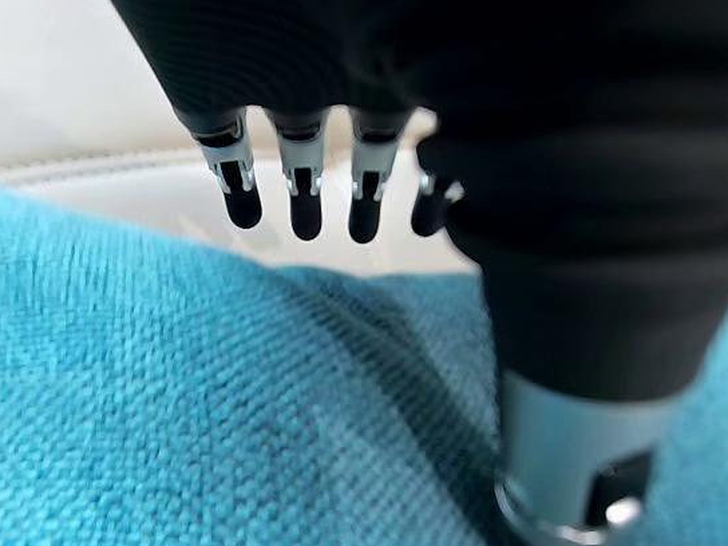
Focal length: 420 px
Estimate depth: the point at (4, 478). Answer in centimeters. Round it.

Roughly 10 centimeters

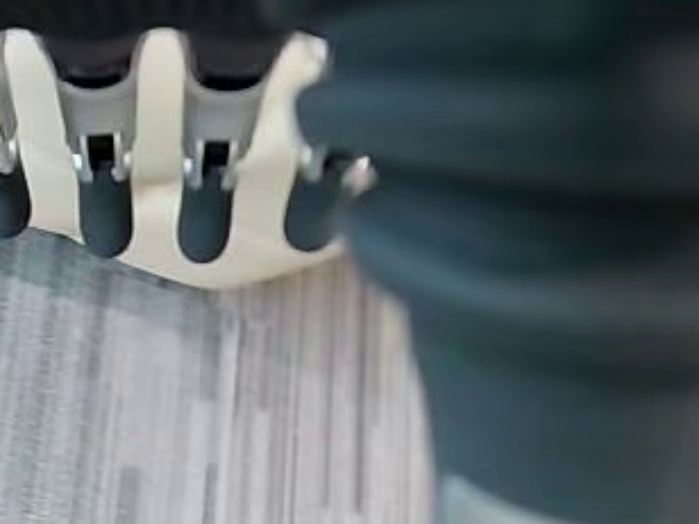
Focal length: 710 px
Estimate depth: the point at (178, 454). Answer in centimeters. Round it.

Roughly 76 centimeters

